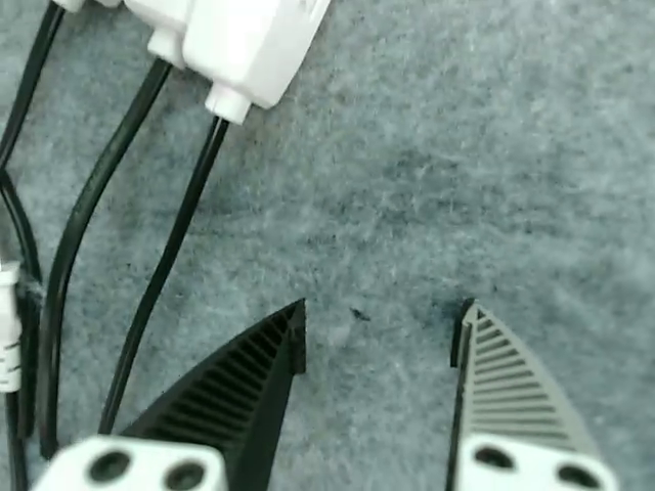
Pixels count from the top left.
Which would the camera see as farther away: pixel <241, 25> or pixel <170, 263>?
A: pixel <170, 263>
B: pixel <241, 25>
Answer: A
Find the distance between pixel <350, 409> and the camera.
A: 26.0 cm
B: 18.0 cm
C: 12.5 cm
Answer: C
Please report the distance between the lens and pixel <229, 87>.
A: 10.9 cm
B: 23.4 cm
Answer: A
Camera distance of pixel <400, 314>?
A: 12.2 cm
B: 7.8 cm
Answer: A
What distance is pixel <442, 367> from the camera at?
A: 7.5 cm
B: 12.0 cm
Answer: B
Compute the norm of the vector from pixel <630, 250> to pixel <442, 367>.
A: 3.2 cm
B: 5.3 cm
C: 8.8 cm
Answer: B
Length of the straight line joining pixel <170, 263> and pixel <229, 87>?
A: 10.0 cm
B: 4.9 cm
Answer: B
